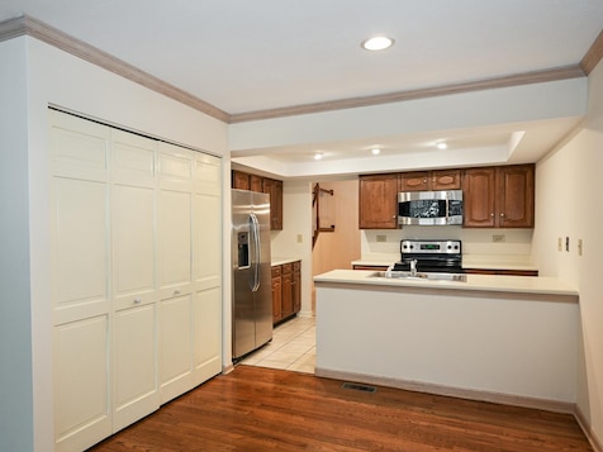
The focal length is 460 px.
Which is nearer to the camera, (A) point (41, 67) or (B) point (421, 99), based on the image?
(A) point (41, 67)

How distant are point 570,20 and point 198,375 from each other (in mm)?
3513

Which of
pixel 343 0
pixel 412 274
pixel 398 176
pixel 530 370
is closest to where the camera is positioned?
pixel 343 0

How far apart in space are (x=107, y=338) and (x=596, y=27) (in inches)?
131

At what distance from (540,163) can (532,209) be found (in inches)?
22.6

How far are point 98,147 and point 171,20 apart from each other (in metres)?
0.93

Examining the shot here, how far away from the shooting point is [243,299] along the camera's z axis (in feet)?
15.4

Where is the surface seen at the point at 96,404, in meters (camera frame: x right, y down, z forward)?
(-1.28, 1.12, 2.73)

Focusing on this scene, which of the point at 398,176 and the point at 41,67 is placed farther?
the point at 398,176

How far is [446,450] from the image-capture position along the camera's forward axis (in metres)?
2.86

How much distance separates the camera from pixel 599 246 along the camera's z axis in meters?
2.88

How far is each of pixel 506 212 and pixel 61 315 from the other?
5.09 m

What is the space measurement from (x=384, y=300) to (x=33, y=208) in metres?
2.87

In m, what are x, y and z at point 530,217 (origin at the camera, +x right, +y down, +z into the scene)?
(2.69, -0.10, 5.66)

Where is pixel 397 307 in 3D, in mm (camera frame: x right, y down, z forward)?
(816, 704, 4013)

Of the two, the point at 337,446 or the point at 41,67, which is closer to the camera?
the point at 41,67

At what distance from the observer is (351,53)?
2846 mm

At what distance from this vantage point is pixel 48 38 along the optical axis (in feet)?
7.67

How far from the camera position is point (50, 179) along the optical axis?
2.38 metres

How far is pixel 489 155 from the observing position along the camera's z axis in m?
5.50

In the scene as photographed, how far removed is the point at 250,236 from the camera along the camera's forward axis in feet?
15.7

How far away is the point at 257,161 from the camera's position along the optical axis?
557cm

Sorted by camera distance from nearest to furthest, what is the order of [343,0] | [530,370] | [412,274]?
[343,0], [530,370], [412,274]
